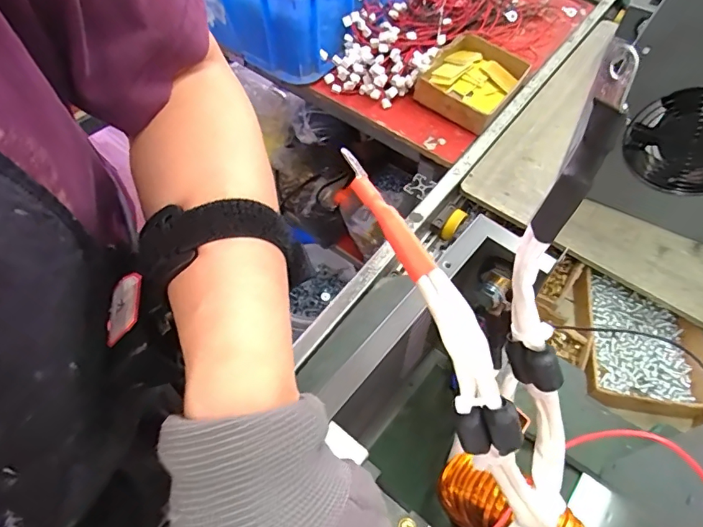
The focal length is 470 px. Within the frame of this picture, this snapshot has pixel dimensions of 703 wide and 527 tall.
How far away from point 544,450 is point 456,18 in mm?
809

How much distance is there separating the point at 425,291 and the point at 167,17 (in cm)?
17.3

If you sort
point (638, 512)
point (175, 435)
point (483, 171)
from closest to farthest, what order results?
point (175, 435)
point (638, 512)
point (483, 171)

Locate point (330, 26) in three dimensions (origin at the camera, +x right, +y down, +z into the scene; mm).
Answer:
(-32, -392, 786)

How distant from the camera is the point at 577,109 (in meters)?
0.803

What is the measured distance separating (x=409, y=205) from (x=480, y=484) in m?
0.465

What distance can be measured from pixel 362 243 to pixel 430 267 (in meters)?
0.855

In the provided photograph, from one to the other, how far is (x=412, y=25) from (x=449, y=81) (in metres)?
0.148

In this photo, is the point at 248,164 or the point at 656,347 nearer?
the point at 248,164

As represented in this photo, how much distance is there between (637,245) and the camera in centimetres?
62.6

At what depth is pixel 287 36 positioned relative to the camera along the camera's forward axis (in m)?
0.749

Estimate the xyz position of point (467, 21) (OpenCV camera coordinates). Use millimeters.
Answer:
(219, -456, 877)

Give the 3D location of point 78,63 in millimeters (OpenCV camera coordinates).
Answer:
(-117, -86, 211)

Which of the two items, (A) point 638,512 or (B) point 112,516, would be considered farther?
(A) point 638,512

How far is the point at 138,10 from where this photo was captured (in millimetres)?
216

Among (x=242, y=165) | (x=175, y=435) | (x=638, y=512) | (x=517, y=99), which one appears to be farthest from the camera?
(x=517, y=99)

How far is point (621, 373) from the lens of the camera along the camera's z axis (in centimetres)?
58.9

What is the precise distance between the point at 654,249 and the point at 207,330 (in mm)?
643

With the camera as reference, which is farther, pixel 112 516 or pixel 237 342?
pixel 112 516

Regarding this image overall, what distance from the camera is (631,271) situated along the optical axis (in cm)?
60.2

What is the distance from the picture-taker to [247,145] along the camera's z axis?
0.835ft

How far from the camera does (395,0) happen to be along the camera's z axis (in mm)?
861

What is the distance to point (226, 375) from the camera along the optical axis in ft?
0.581
